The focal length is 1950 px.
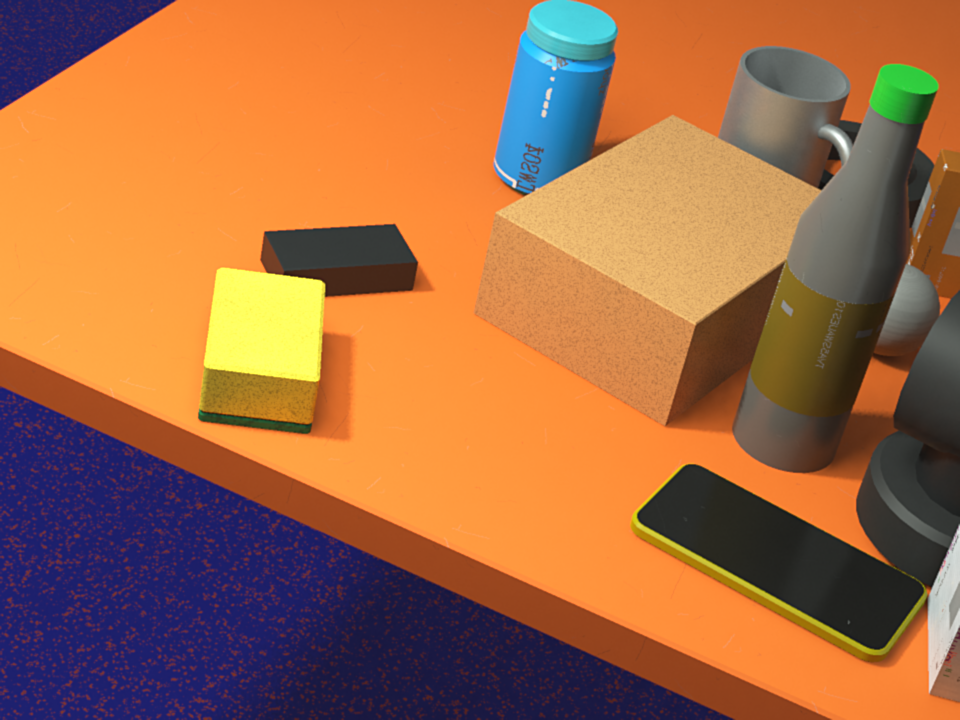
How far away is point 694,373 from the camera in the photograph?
3.564 ft

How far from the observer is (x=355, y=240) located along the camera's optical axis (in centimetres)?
114.6

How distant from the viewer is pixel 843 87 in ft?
4.031

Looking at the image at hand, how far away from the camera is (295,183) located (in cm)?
122.7

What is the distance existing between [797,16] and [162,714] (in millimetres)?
931

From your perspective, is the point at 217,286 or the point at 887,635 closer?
the point at 887,635

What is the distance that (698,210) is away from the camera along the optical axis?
1147 millimetres

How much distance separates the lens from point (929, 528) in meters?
1.003

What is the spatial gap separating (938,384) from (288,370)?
330 millimetres

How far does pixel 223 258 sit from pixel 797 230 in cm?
34.0

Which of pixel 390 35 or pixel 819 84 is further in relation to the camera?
pixel 390 35

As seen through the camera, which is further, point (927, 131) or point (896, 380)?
point (927, 131)

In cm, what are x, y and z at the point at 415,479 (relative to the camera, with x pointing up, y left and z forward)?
(-6.2, 3.3, 101.4)

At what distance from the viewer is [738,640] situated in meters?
0.960

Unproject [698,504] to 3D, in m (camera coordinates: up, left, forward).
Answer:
(-0.076, -0.115, 1.027)

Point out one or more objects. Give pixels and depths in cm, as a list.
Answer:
- jar (555, 94): 121.4 cm
- box (343, 258): 112.9 cm

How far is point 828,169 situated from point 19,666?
1.025m

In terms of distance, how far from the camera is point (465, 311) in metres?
1.147
